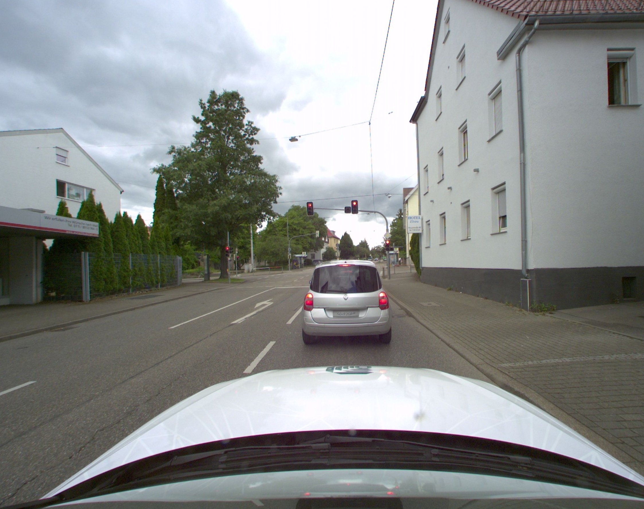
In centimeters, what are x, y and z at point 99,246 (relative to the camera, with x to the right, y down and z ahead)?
(-1002, -34, 1365)

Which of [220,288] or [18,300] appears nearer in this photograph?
[18,300]

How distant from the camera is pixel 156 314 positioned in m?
9.88

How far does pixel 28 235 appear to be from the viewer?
40.3 ft

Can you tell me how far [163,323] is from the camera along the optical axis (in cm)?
812

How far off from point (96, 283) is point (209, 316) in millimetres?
8242

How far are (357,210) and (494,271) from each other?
45.4ft

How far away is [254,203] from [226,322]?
20.3 meters

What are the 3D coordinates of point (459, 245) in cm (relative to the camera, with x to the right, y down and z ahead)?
(554, -37, 1073)

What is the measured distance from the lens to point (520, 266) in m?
6.98

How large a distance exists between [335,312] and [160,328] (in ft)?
16.6

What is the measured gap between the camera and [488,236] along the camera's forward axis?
863 centimetres

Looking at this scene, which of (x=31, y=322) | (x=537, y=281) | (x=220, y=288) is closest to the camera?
(x=537, y=281)

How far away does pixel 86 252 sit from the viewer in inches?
527

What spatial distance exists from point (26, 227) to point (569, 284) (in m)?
16.5

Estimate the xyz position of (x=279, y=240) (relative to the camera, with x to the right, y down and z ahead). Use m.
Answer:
(-7.69, -2.52, 52.82)

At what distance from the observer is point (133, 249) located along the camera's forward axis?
15.9m

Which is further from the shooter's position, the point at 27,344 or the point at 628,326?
the point at 27,344

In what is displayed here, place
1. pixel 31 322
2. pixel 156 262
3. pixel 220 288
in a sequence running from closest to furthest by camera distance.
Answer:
pixel 31 322 → pixel 156 262 → pixel 220 288

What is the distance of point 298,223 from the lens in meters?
66.3

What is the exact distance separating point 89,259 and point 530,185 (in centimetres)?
1692

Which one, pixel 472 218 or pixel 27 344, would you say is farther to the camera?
pixel 472 218

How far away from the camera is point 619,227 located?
6396 millimetres
